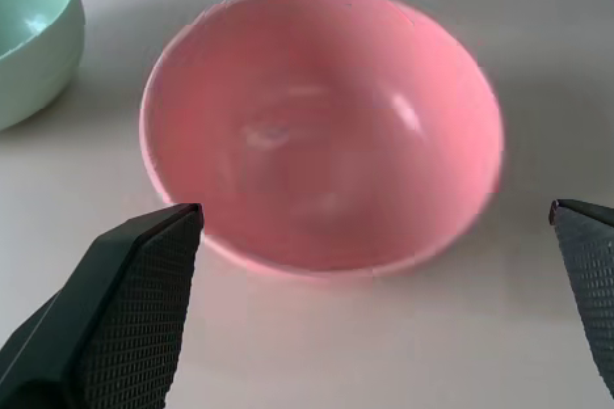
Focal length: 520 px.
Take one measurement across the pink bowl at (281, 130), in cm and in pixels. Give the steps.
Physical size: about 13.5 cm
Edges: (139, 130), (503, 130)
Size in the image = 503 - 139 = 364 px
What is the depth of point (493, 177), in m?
0.186
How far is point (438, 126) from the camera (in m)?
0.231
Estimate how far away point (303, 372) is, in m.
0.187
